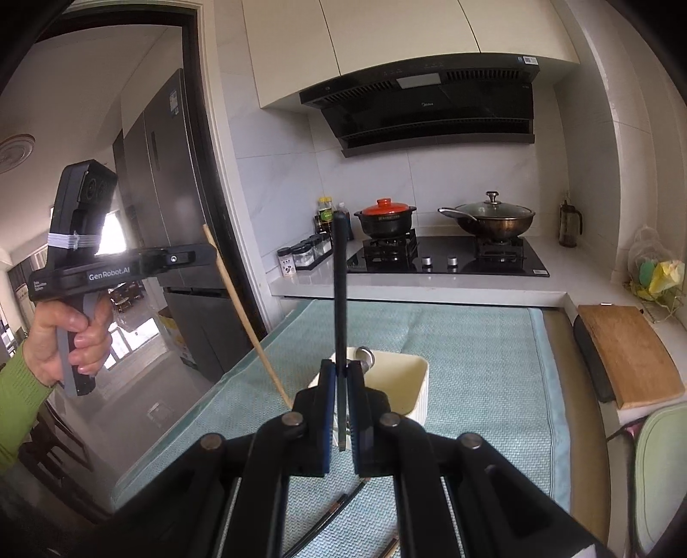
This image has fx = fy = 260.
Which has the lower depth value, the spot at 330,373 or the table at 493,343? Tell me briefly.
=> the spot at 330,373
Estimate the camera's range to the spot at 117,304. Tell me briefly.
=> 366.6cm from the camera.
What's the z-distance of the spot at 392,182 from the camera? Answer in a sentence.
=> It's 118.9cm away.
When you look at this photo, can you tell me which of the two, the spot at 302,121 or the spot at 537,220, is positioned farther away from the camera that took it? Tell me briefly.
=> Looks like the spot at 302,121.
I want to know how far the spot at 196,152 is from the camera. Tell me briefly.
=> Maybe 78.9cm.
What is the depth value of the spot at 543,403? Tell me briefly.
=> Roughly 35.6cm from the viewpoint.
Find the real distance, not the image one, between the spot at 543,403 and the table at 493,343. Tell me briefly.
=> Around 21.1cm.
